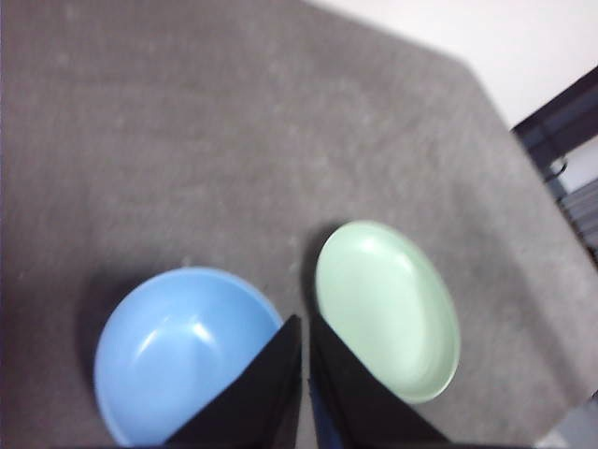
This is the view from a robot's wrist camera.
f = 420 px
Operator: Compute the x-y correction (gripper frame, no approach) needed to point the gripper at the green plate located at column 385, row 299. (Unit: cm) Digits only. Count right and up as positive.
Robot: [9.1, -18.2]
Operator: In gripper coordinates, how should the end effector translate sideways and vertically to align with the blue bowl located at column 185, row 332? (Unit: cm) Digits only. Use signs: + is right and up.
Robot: [-9.7, -12.7]
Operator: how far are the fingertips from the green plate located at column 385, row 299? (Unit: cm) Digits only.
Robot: 38.4
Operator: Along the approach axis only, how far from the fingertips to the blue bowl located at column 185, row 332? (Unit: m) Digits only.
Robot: 0.181
